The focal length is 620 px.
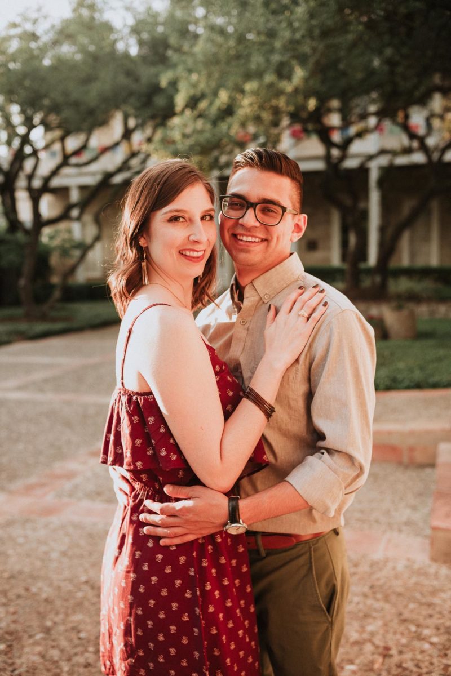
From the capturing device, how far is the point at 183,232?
166 centimetres

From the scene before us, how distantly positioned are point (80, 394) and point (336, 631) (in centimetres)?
678

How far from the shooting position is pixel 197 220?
166cm

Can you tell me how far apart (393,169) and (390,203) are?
4.29 m

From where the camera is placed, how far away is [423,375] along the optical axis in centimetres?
745

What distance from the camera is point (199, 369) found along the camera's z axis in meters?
1.48

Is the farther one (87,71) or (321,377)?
(87,71)

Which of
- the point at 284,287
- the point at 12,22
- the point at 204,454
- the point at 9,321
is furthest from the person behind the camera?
the point at 9,321

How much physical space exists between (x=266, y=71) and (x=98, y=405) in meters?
5.67

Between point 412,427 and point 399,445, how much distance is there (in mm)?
191

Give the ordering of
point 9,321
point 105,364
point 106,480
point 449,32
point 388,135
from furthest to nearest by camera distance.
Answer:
point 388,135 → point 9,321 → point 105,364 → point 449,32 → point 106,480

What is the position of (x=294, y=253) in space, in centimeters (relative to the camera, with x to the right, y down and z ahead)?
(21, -26, 190)

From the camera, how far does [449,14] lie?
18.1 feet

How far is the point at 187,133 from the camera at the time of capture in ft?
38.0

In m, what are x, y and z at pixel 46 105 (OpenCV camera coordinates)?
(-3.97, -5.16, 13.87)

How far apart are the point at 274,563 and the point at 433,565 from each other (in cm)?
211

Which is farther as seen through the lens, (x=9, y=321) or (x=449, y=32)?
(x=9, y=321)

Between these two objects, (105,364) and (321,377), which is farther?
(105,364)

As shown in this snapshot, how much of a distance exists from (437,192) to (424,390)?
968cm

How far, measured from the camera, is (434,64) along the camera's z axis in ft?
29.0

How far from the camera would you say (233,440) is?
152 centimetres

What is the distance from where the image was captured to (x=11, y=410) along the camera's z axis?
7504 millimetres

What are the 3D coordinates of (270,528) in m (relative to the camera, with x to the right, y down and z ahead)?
(0.13, 0.54, 1.77)
